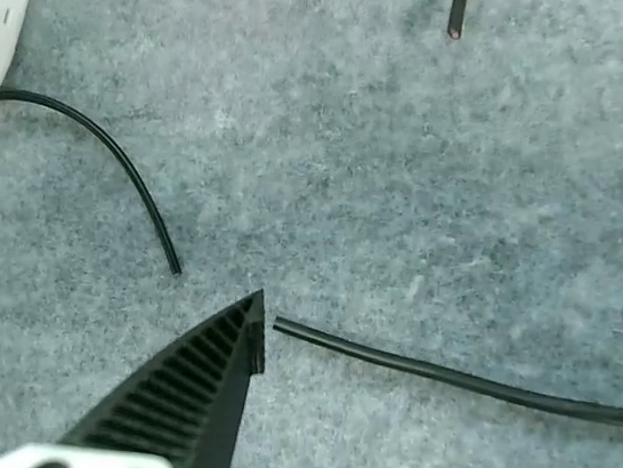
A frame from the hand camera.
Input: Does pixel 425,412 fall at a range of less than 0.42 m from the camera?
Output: yes
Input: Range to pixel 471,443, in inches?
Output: Roughly 6.7 in from the viewpoint.
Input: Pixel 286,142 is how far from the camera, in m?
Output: Around 0.186 m.
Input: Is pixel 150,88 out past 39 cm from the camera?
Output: no
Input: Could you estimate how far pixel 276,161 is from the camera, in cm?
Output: The depth is 18.6 cm.
